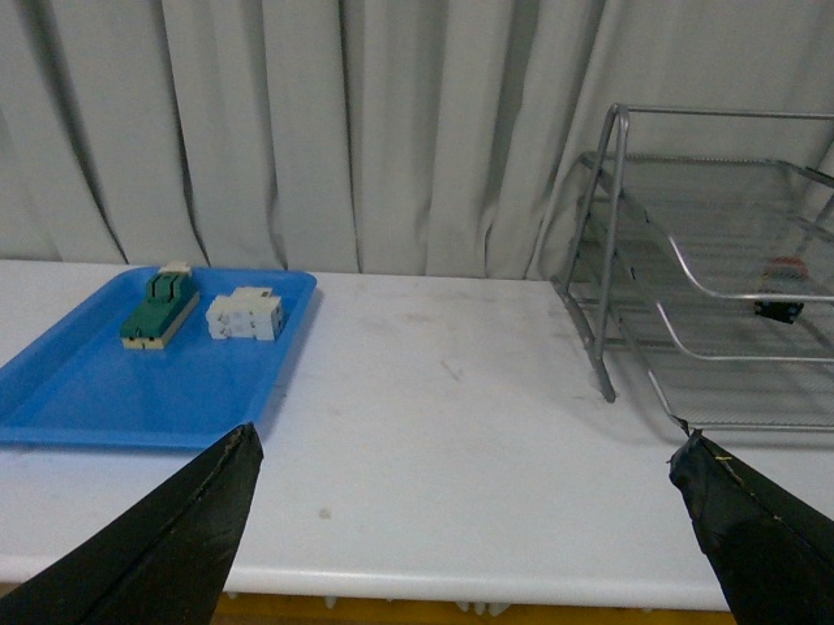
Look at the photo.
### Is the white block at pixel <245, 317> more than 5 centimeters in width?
Yes

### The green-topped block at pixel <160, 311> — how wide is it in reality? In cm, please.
Around 5.4 centimeters, I'd say.

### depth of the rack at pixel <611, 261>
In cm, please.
52.5 centimeters from the camera.

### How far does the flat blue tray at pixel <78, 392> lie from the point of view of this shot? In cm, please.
It's roughly 51.9 centimeters from the lens.

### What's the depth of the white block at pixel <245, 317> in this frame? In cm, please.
Roughly 58.6 centimeters.

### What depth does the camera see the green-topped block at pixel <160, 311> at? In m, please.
0.591 meters or so.

